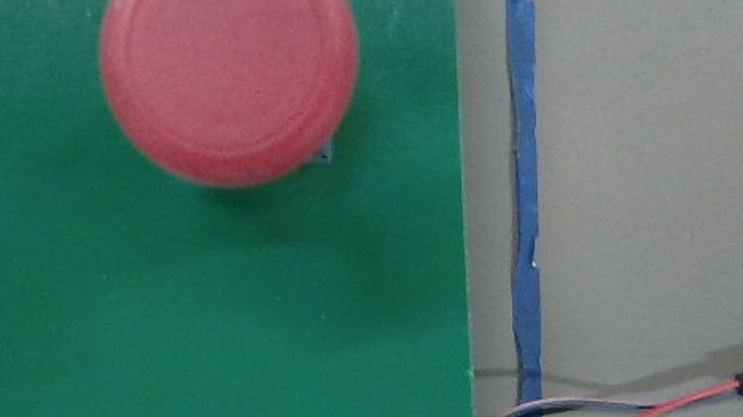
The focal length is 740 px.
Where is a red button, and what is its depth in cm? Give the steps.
Location: (228, 38)
Opposite edges: (101, 54), (357, 54)
Size in pixels = 357 − 101 = 256 px
Actual size ≈ 4.9 cm
Depth = focal length × actual size / size in pixels = 740 × 4.9 / 256 = 14.2 cm
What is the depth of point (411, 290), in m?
0.186
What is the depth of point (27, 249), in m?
0.183
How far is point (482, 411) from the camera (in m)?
0.264
